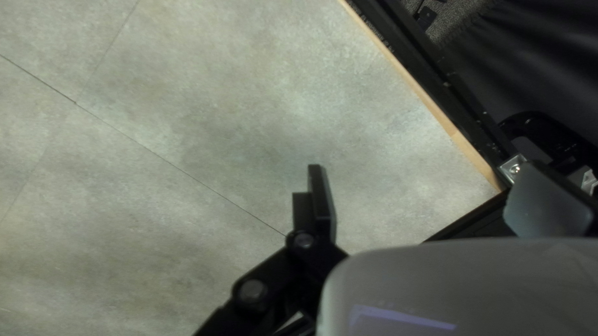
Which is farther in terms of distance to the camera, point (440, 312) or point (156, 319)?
point (156, 319)

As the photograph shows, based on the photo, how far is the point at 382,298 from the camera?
71mm

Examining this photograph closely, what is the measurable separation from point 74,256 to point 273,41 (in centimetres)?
27.8

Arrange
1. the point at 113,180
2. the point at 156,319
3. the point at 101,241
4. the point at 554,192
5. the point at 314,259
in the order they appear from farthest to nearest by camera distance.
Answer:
the point at 156,319, the point at 101,241, the point at 113,180, the point at 554,192, the point at 314,259

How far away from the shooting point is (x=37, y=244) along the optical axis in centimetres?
30.9

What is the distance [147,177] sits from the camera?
0.879 ft

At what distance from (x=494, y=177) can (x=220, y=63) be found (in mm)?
233

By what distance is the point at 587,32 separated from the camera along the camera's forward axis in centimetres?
68.7

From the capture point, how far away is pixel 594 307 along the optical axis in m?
0.066

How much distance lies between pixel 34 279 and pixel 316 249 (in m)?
0.368

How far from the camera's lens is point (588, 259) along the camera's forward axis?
0.077 meters

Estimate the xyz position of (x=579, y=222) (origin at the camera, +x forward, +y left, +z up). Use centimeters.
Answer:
(11.4, -9.7, -1.8)

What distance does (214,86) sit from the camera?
22.6 cm

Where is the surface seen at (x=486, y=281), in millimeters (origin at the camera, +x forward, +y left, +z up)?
(72, -41, -24)

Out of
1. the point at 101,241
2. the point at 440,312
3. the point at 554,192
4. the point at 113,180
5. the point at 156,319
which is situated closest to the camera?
the point at 440,312

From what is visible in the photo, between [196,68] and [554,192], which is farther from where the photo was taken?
[196,68]

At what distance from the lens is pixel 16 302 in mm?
357

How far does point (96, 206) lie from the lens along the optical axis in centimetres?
28.4

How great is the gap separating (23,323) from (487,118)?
1.688ft

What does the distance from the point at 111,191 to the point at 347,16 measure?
22.6 centimetres

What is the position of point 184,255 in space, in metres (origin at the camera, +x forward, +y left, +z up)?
(0.322, 0.107, -0.082)

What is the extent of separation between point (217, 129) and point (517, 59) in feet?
2.883

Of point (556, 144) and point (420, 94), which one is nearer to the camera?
point (420, 94)
